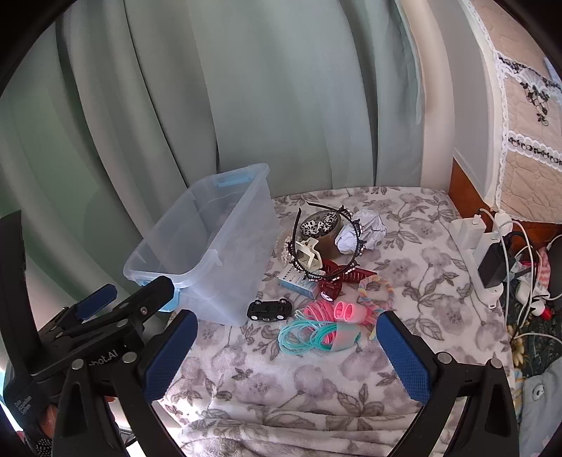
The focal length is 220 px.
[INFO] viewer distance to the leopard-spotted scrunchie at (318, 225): 14 inches
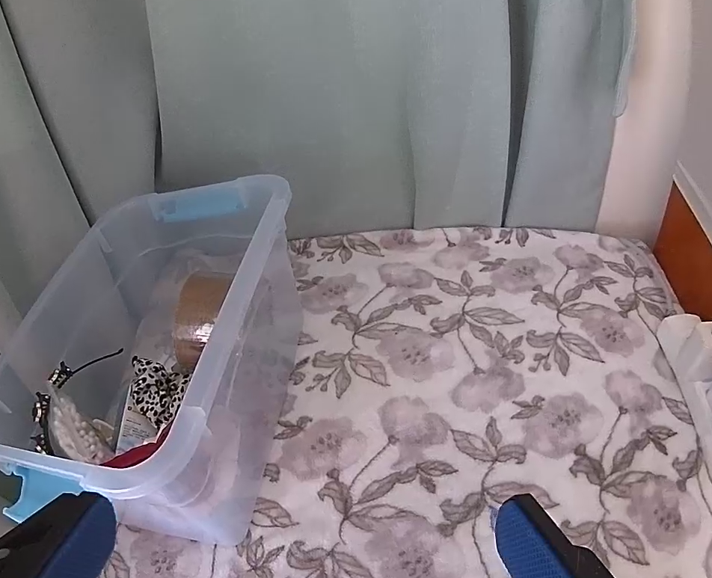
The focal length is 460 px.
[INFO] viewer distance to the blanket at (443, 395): 15 inches
